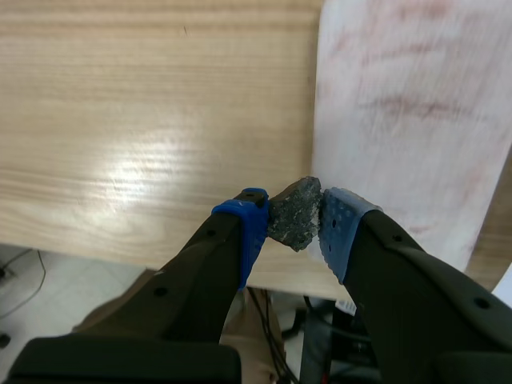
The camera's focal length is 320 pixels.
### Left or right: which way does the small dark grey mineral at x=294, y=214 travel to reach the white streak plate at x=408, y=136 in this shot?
right

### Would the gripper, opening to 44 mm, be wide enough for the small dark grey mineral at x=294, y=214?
Yes

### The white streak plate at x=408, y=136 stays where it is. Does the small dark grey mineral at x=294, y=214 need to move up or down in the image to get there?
up

